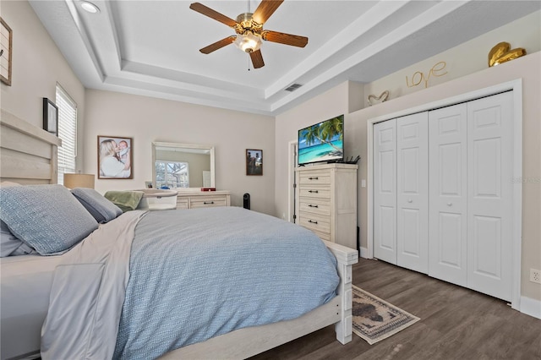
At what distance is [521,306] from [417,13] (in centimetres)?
287

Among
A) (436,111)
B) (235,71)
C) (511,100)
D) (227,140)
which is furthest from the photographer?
(227,140)

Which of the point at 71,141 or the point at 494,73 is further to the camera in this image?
the point at 71,141

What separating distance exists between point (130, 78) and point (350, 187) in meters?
3.83

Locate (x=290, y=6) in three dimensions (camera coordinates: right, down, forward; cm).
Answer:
(21, -185, 246)

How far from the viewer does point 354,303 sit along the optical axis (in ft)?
6.61

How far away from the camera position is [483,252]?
2256mm

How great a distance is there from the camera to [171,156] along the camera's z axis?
4.34 m

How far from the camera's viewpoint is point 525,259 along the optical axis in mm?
1972

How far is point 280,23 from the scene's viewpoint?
2748 mm

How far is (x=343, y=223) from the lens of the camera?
10.7 ft

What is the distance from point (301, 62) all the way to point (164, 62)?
213cm

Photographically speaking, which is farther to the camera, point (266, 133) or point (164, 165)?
point (266, 133)

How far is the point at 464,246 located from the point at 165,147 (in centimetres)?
458

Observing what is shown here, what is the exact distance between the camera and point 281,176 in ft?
17.5

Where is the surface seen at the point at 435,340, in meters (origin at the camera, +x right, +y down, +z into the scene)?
(1.13, 1.10, 1.58)

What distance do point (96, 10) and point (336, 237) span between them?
3.66 m

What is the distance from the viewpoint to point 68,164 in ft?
10.3

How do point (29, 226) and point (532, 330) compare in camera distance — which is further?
point (532, 330)

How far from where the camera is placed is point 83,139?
3.67m

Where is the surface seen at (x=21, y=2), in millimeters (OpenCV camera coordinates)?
(-2032, -1445, 1883)

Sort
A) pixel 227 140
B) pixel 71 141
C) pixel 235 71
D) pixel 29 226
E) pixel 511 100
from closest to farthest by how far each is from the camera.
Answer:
pixel 29 226 < pixel 511 100 < pixel 71 141 < pixel 235 71 < pixel 227 140

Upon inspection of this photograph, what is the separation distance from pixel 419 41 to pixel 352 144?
4.92 feet
